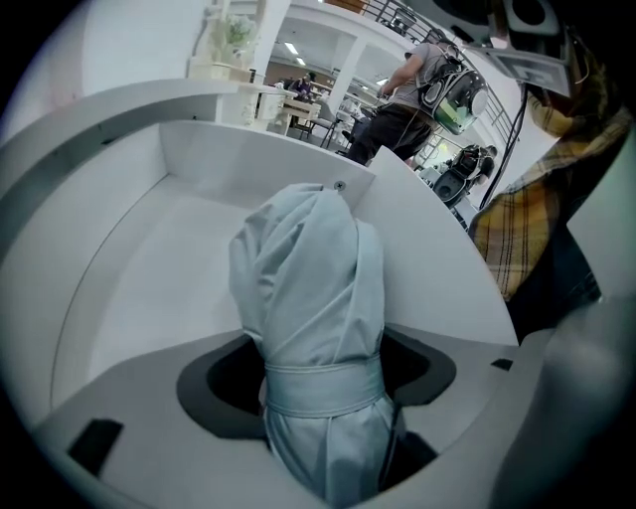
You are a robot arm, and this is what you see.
Distance of the folded umbrella at (308, 289) from the lens (cm)?
Answer: 7.9cm.
Estimate the distance between the camera and point (350, 363). (in cm)
Answer: 7.2cm.
Can you tell how far point (215, 209) is from the camera (cm)?
Answer: 14.8cm.
How far from the camera would you say point (267, 308) is (cm)?
Answer: 7.9cm.
Report the depth value at point (375, 216). (in cm)
Answer: 16.1cm.
